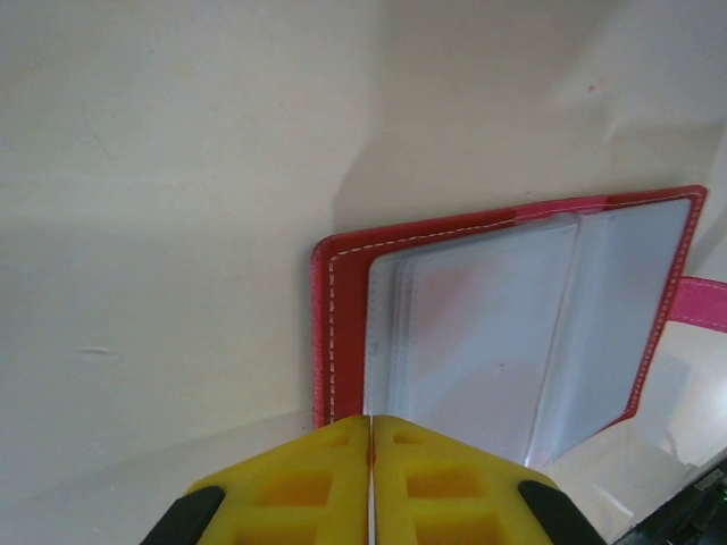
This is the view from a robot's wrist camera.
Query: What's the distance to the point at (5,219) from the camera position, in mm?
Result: Approx. 63 mm
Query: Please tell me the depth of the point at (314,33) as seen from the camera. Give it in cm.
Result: Approx. 7.8 cm
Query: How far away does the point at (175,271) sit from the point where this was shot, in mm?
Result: Approx. 79 mm
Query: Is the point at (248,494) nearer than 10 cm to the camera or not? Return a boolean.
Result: True
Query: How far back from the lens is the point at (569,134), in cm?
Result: Approx. 12.4 cm
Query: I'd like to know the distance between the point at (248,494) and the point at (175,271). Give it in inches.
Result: Approx. 1.5 in
